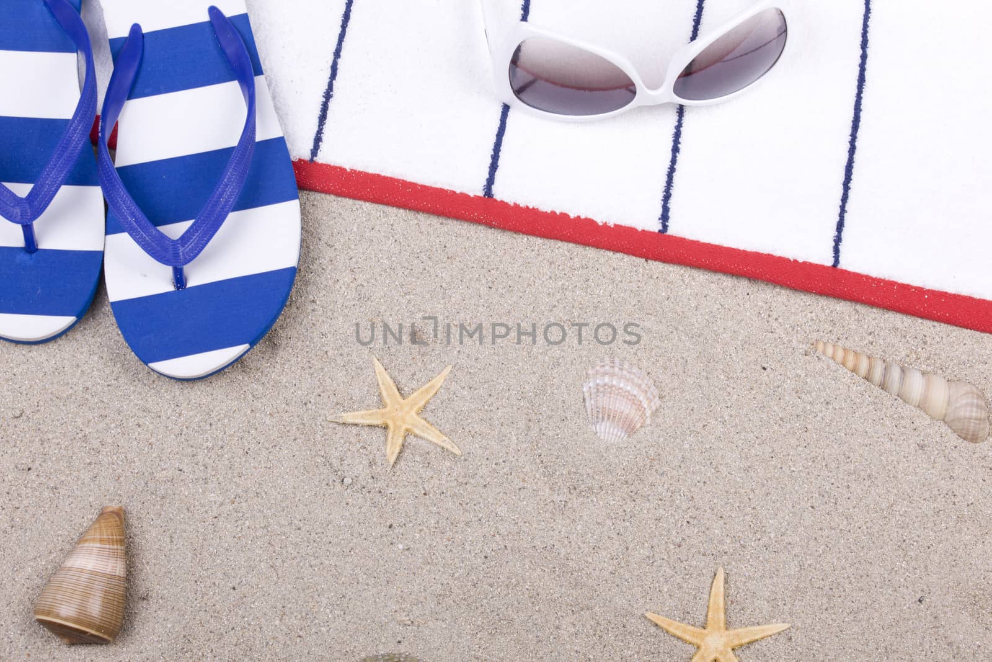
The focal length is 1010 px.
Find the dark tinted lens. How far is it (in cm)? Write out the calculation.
Pixel: (568, 79)
Edge pixels: (510, 64), (634, 95)
Span in pixels = √((634 − 510)² + (95 − 64)²) = 128 px
Real span ≈ 6.2 cm
Distance from the camera = focal length × real span / span in pixels = 1010 × 6.2 / 128 = 48.9 cm
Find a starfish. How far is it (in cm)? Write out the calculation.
Pixel: (402, 414)
Edge pixels: (332, 418), (460, 451)
Span in pixels = √((460 − 332)² + (451 − 418)²) = 132 px
Real span ≈ 6.3 cm
Distance from the camera = focal length × real span / span in pixels = 1010 × 6.3 / 132 = 48.2 cm
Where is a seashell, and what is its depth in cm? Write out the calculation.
Pixel: (88, 585)
Edge pixels: (67, 642), (117, 507)
Span in pixels = √((117 − 67)² + (642 − 507)²) = 144 px
Real span ≈ 6.5 cm
Distance from the camera = focal length × real span / span in pixels = 1010 × 6.5 / 144 = 45.6 cm
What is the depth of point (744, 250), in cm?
49.8
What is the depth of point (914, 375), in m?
0.492
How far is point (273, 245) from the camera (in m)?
0.483
